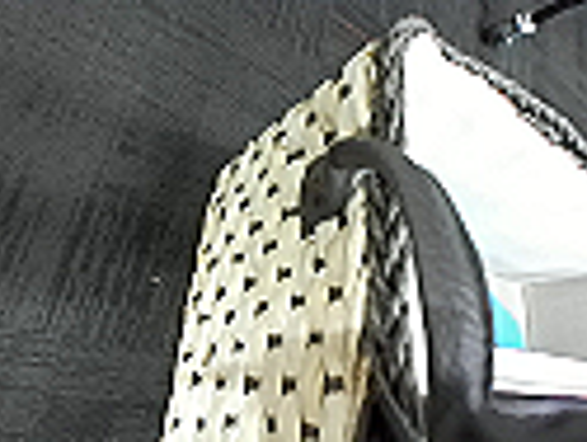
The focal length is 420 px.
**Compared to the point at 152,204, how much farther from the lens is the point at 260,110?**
about 10.3 cm

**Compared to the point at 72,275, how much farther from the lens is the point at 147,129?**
about 6.8 cm

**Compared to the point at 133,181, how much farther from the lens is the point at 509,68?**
about 52.5 cm

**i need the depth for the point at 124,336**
about 46.5 cm

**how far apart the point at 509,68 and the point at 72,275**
about 105.3 cm

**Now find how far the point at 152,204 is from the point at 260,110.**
about 20.8 cm

